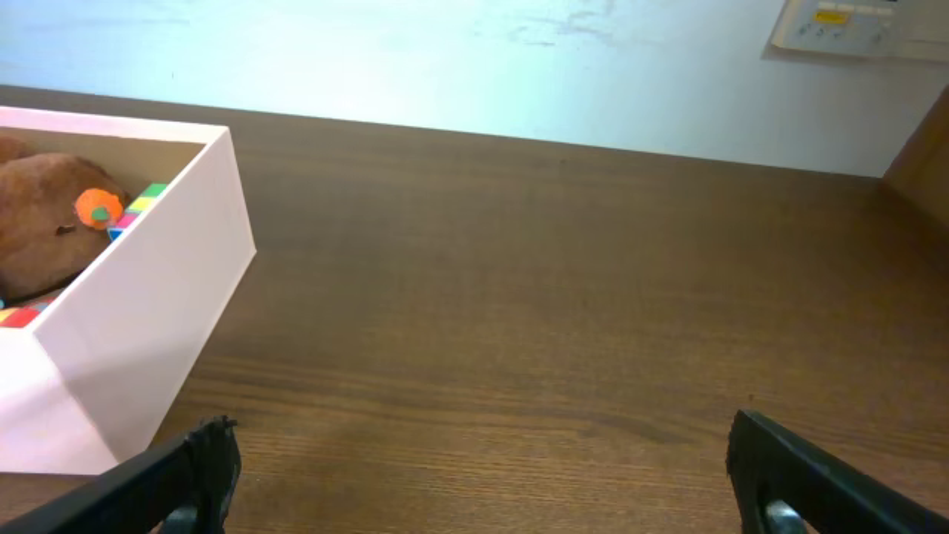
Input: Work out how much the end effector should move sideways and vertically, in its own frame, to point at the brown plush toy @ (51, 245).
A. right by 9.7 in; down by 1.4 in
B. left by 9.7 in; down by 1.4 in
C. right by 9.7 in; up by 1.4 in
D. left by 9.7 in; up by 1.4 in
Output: B. left by 9.7 in; down by 1.4 in
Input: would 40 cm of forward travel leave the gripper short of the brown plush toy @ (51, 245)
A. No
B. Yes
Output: A. No
